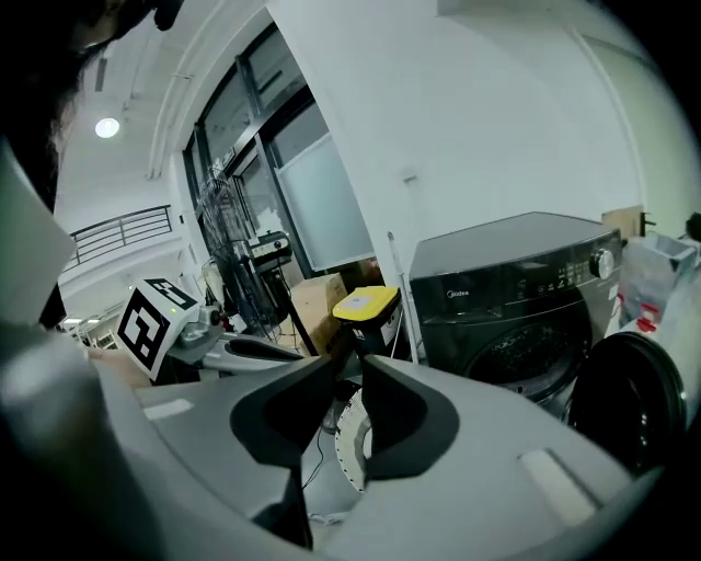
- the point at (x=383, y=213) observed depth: 1040 mm.
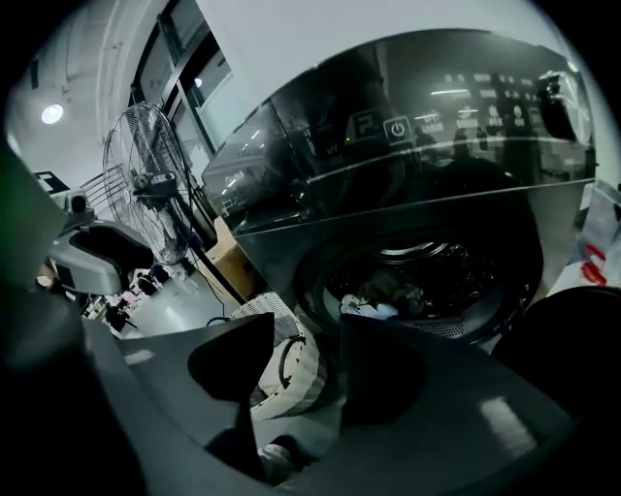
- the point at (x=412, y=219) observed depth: 114 mm.
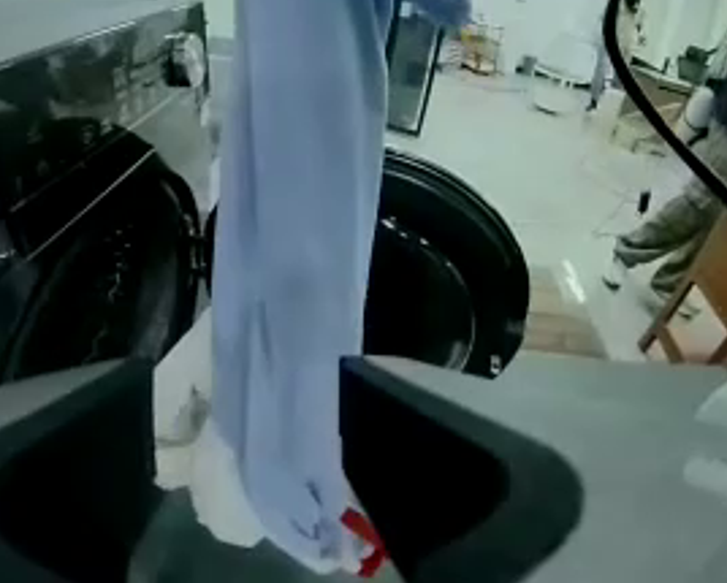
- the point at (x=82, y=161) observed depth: 253 mm.
